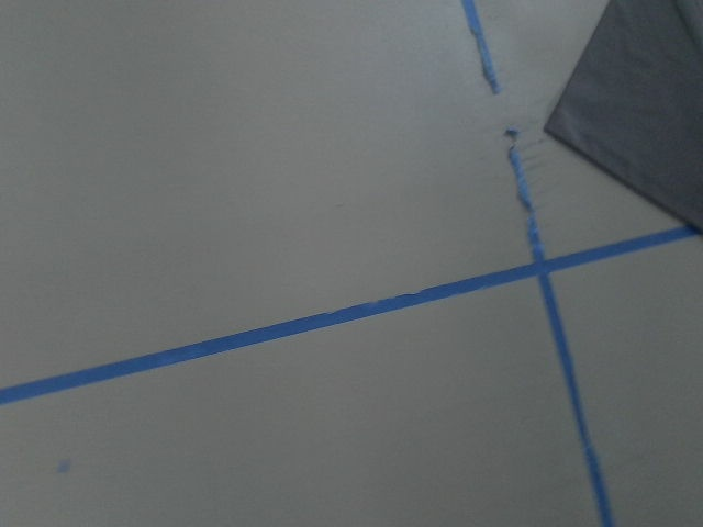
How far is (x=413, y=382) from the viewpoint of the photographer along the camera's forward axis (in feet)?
1.217

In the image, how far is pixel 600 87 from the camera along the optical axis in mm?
431

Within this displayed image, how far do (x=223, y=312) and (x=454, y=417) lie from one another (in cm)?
18.2

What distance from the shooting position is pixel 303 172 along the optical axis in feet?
1.254

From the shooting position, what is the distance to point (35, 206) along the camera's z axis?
351 mm

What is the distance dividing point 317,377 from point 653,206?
1.008 ft

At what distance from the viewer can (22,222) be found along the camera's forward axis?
0.348 m

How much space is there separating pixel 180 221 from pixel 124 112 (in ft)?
0.296

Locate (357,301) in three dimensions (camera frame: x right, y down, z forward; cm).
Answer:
(0.4, 2.6, 37.4)

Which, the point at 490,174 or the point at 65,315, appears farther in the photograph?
the point at 490,174

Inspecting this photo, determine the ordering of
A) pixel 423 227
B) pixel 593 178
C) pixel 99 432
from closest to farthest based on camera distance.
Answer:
pixel 99 432 → pixel 423 227 → pixel 593 178

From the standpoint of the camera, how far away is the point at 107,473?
333 millimetres

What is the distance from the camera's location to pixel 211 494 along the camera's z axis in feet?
1.117

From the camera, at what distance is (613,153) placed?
0.422m

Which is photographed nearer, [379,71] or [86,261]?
[86,261]

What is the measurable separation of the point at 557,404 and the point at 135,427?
0.991ft

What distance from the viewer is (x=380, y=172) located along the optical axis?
1.283 feet

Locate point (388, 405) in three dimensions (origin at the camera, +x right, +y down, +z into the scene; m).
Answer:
(0.026, 0.100, 0.366)

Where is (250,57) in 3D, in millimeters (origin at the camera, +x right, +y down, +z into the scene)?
(-77, -160, 390)

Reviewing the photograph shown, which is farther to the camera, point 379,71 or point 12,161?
point 379,71

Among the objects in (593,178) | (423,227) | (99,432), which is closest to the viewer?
(99,432)

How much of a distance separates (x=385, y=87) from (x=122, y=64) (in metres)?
0.197

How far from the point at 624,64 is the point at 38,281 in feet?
1.612
